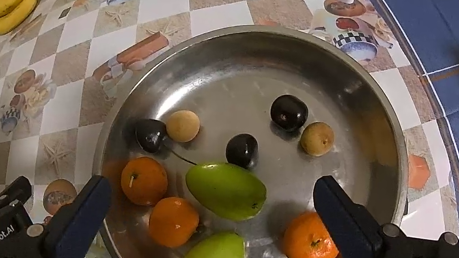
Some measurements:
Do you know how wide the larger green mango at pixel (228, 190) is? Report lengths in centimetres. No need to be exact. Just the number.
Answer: 3
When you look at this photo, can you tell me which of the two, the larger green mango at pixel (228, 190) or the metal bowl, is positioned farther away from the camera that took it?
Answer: metal bowl
